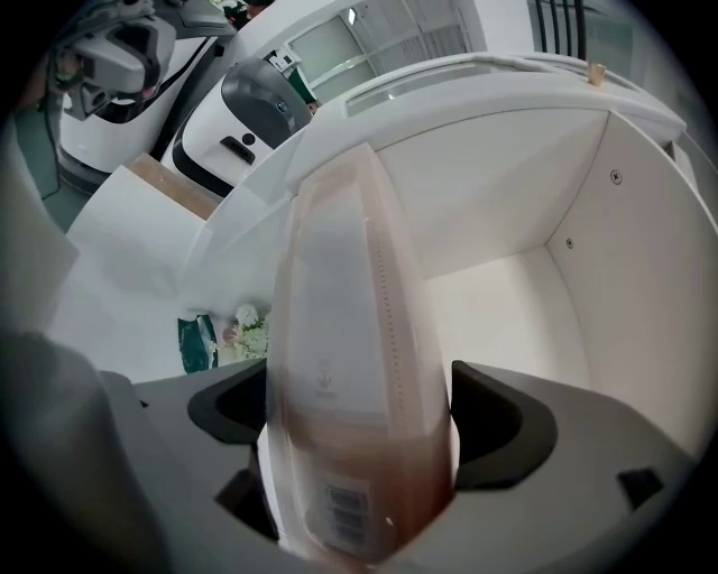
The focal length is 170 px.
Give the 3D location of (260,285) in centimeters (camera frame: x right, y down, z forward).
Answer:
(-16.8, 0.1, 26.2)

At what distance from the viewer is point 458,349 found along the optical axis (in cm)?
21.8

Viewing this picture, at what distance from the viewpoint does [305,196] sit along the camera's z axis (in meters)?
0.108

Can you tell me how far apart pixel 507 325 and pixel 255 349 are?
41.9cm

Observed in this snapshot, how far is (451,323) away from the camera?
23.4 cm

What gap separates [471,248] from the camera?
0.201m

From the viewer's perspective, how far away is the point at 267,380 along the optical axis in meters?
0.072

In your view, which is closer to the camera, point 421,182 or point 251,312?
point 421,182

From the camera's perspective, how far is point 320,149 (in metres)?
0.099

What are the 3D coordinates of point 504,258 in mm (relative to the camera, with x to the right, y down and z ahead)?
(232, -43, 226)

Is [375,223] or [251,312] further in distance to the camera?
[251,312]

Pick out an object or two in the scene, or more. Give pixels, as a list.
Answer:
- flat cardboard box (349, 335)

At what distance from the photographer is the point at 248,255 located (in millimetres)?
196

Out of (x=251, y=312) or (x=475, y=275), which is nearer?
(x=475, y=275)

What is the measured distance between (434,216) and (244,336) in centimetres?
35.6

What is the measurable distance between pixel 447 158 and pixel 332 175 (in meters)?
0.083

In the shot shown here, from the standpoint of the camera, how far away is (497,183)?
0.370ft

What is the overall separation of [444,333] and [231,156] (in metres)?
0.888
